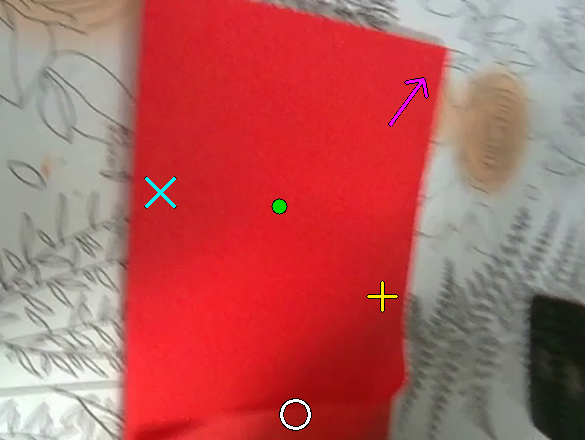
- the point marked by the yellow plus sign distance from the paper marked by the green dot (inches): 2.0
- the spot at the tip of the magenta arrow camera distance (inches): 6.8
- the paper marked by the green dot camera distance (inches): 5.7
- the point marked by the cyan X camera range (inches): 5.0
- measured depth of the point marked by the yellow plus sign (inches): 6.9
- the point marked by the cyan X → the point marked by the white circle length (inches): 3.0
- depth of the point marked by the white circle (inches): 6.3
